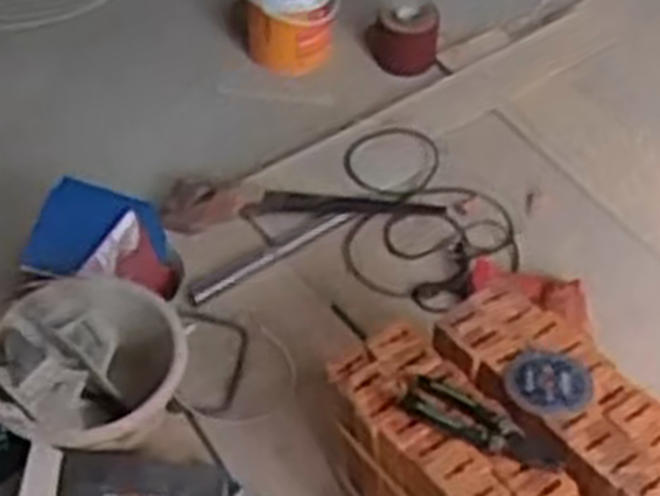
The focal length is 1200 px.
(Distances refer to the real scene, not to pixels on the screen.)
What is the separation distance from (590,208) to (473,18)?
1.804 feet

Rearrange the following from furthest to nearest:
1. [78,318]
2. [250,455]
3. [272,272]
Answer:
[272,272], [250,455], [78,318]

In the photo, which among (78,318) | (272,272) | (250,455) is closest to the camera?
(78,318)

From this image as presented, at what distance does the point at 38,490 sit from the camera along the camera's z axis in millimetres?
1431

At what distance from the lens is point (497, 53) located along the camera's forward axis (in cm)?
214.9

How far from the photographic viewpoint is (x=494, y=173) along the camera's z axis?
196.4 cm

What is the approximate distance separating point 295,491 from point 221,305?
309mm

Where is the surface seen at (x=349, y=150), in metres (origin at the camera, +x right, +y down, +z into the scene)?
(0.031, -0.159, 1.957)

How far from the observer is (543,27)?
2228mm

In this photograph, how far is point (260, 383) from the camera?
1.676 m

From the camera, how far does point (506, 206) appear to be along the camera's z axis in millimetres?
1900

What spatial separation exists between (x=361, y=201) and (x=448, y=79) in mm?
329

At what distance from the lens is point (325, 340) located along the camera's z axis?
1.750 meters

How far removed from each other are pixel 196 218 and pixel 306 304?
8.95 inches

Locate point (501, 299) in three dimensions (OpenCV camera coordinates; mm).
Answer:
(208, 62, 1474)

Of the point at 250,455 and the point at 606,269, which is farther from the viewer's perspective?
the point at 606,269

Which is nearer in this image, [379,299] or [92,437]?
[92,437]

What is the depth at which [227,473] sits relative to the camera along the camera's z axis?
152.9 centimetres

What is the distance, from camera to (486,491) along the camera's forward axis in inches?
51.12

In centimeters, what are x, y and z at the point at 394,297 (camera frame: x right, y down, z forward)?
(9.4, 7.3, 178.3)

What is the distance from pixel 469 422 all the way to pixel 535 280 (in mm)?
454

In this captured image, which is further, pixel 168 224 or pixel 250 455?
pixel 168 224

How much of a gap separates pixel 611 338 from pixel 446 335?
35.7cm
